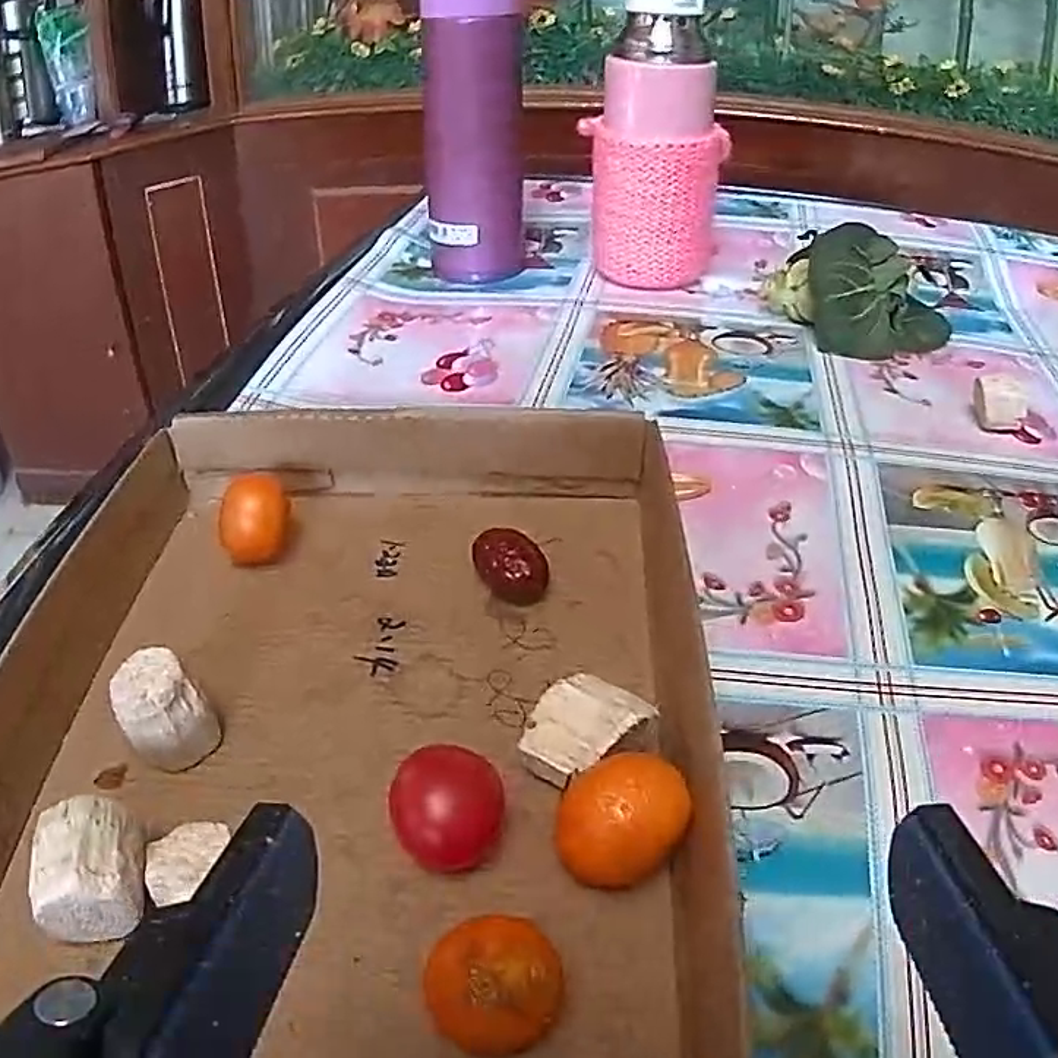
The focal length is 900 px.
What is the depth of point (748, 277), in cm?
57.8
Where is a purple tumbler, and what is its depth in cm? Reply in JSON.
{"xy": [474, 18], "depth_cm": 45.3}
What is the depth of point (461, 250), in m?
0.547
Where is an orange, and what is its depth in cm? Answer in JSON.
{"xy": [621, 817], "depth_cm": 20.9}
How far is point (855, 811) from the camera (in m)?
0.248
